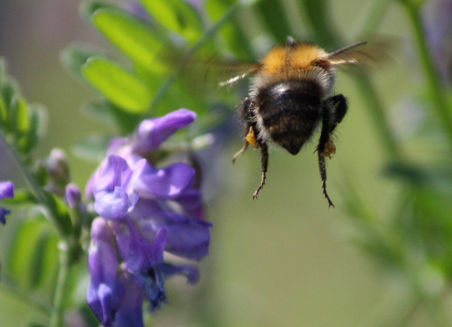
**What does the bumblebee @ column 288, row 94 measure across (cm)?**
2.4 centimeters

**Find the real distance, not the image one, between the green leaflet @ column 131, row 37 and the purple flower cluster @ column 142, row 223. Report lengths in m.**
Straight line: 0.029 meters.

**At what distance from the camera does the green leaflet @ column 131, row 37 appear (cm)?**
Maybe 11.5 centimeters.

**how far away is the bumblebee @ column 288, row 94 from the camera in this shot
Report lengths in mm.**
I'd say 100 millimeters.

